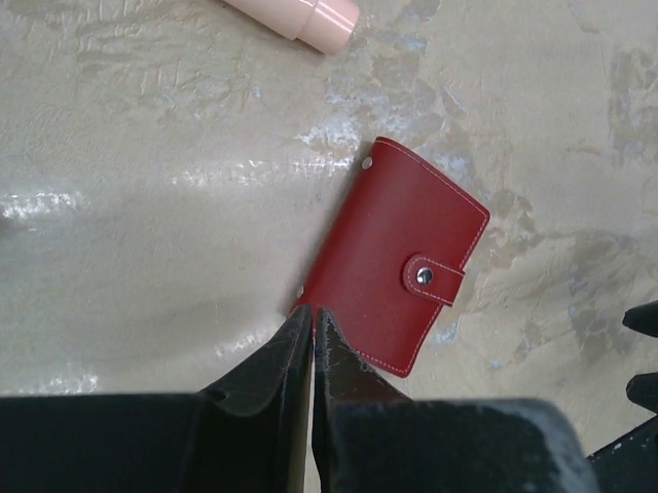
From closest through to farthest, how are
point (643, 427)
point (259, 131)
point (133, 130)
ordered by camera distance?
1. point (133, 130)
2. point (259, 131)
3. point (643, 427)

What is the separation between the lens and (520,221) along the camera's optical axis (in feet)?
0.847

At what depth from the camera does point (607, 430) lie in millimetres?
313

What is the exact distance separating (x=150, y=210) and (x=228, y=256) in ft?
0.131

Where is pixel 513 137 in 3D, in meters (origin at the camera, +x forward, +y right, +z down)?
(0.249, 0.111, -0.071)

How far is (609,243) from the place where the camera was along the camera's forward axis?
0.962ft

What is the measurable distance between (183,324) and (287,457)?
0.464 ft

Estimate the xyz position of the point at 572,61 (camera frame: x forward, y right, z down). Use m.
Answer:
(0.262, 0.156, -0.125)

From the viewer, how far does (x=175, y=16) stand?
173mm

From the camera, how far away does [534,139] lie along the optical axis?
0.840 feet

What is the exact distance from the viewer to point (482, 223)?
0.728 feet

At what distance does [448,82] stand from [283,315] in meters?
0.160

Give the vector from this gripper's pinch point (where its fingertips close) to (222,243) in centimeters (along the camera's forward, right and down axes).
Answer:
(4.1, -4.5, -2.7)

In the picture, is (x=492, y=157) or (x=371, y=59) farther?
(x=492, y=157)

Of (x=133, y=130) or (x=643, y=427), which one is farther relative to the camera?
(x=643, y=427)

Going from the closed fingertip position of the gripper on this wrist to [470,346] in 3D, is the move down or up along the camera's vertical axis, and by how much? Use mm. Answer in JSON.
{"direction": "down", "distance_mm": 37}

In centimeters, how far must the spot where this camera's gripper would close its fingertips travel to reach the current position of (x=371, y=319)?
6.0

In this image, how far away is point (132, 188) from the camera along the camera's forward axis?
6.80 inches

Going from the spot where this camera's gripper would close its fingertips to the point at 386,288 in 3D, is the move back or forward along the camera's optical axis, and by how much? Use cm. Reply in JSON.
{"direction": "forward", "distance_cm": 5.4}

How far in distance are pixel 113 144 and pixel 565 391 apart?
326 mm

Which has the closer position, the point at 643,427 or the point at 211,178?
the point at 211,178

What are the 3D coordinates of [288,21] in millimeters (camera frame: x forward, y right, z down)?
(169, -20, -98)

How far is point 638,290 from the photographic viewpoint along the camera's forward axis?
312 mm

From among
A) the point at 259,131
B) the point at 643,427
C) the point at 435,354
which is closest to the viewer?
the point at 259,131

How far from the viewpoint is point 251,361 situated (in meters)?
0.093

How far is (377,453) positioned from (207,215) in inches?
6.72

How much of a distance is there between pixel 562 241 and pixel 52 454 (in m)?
0.304
